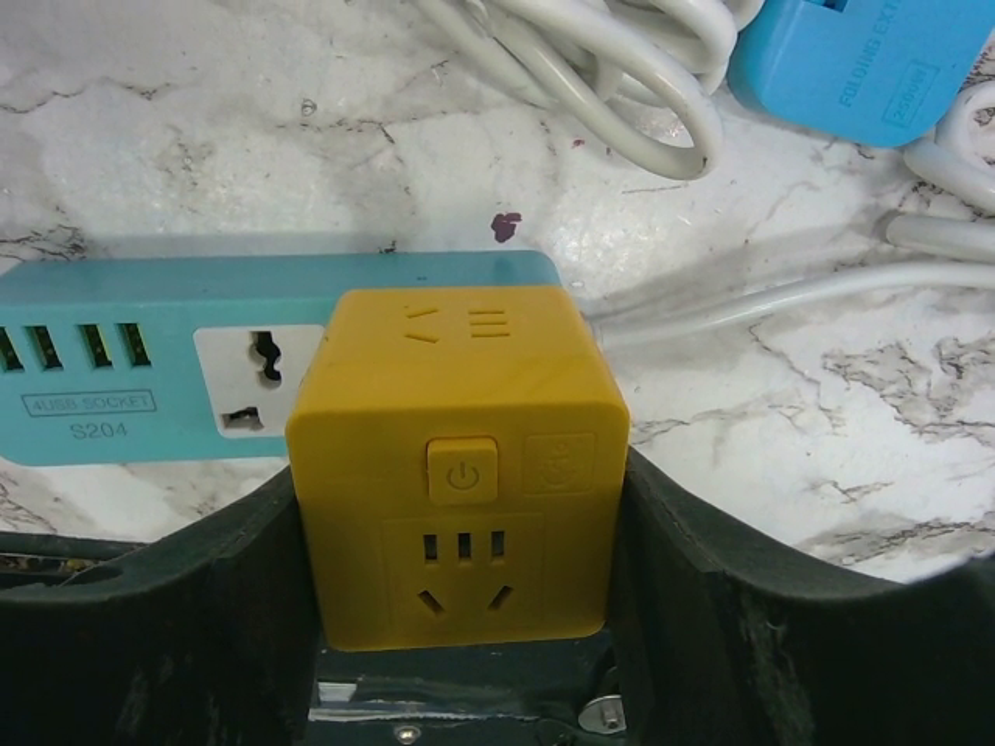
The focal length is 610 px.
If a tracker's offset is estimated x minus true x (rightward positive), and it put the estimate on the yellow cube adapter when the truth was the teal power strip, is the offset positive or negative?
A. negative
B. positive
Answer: B. positive
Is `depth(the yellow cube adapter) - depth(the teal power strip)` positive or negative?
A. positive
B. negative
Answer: B. negative
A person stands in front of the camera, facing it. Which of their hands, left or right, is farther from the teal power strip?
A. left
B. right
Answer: A. left
